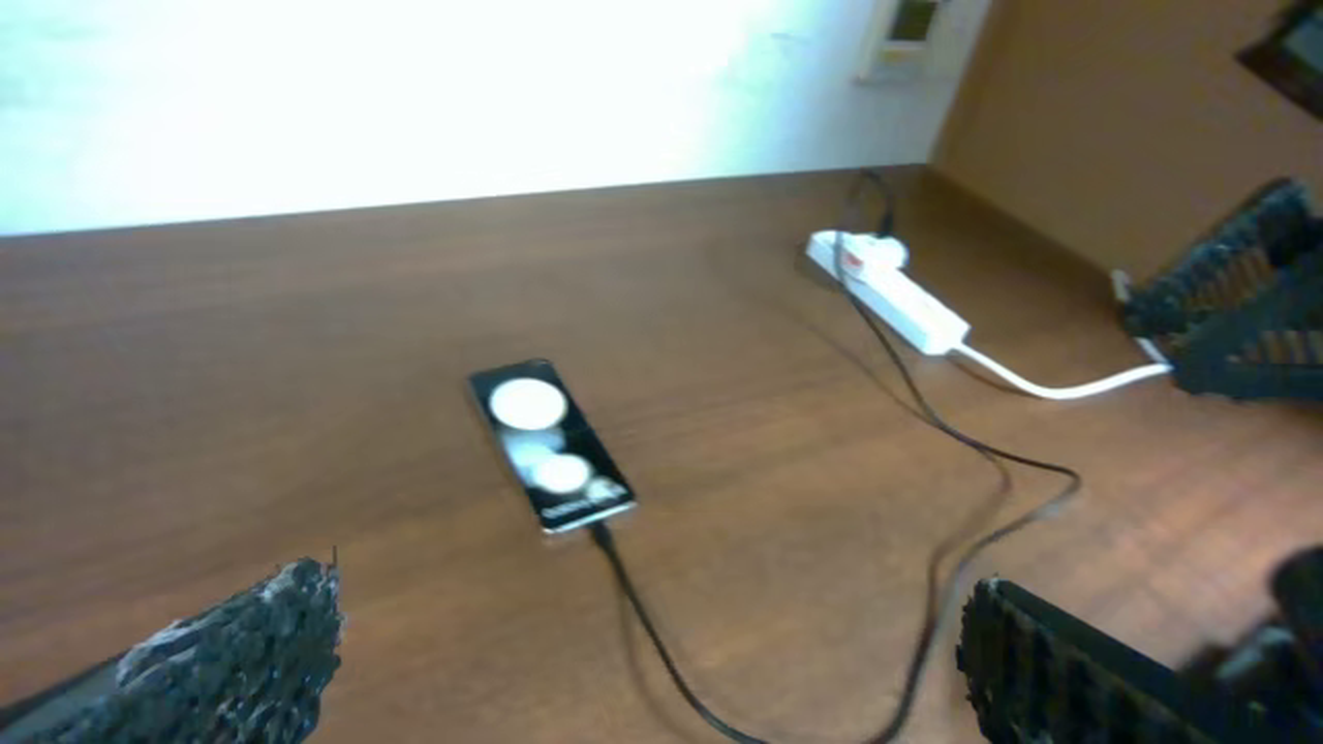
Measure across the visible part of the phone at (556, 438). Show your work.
Physical span ≈ 6.9 cm
Opposite edges: (510, 464), (586, 422)
Apparent span = √((586 - 510)² + (464 - 422)²) = 87 px
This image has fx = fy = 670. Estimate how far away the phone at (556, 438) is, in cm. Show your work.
Distance from the camera = focal length × physical span / apparent span = 670 × 6.9 / 87 = 53.1 cm
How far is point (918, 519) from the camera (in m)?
0.521
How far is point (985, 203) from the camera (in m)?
1.083
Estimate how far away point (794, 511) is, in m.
0.501
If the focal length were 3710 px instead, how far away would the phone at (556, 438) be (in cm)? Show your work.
Distance from the camera = focal length × physical span / apparent span = 3710 × 6.9 / 87 = 294.2 cm
